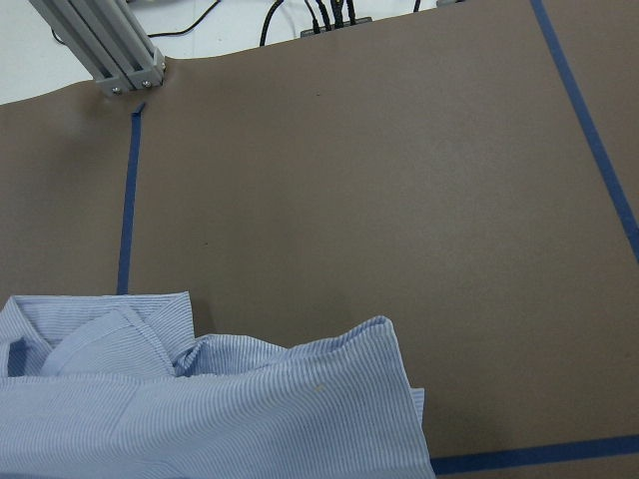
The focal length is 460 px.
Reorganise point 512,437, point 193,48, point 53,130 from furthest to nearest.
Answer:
point 193,48
point 53,130
point 512,437

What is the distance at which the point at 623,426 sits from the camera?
0.931ft

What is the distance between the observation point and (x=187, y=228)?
15.73 inches

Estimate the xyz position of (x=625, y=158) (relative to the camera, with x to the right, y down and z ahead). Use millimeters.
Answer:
(235, -62, 356)

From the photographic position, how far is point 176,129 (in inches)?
17.64

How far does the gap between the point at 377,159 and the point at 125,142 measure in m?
0.249

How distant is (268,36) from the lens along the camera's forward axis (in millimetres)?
626

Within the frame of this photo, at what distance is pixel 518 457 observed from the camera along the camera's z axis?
287 millimetres

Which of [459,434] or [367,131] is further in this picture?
[367,131]

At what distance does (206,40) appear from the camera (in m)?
0.644

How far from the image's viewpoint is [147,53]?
0.440 m

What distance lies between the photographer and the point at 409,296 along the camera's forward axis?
1.114 ft

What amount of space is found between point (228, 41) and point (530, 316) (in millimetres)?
530

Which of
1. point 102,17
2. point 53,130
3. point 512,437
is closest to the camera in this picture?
point 512,437

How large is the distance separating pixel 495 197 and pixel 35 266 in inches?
15.71

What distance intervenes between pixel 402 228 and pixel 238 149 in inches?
6.73

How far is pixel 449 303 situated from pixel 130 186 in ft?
0.992

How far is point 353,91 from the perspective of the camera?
430mm

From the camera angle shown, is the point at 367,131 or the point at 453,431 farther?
the point at 367,131

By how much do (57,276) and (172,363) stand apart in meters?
0.143

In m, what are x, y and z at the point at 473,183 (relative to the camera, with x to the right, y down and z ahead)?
(0.122, -0.044, 0.369)

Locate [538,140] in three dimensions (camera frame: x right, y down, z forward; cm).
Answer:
(17.7, -8.0, 37.5)

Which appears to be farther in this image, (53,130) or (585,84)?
(53,130)
